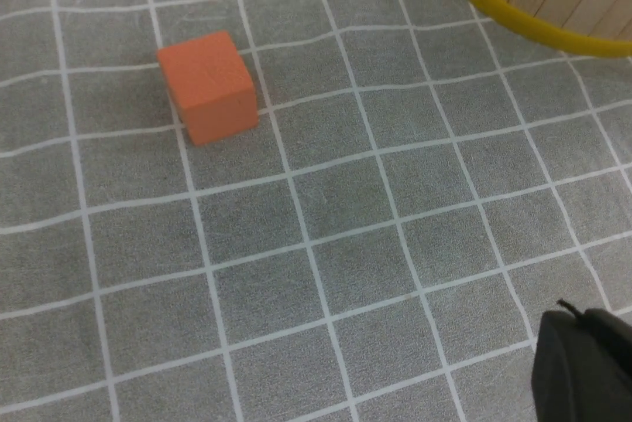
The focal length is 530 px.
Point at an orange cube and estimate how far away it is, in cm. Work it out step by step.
Location: (206, 75)
Edge pixels: (194, 39), (228, 136)
Size in pixels = sqrt((228 - 194)^2 + (136 - 39)^2) = 103 px
Real size ≈ 4.9 cm
Distance from the camera = focal length * real size / size in pixels = 530 * 4.9 / 103 = 25.2 cm
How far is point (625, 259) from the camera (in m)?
0.30
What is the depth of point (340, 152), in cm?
28.9
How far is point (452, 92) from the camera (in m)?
0.32
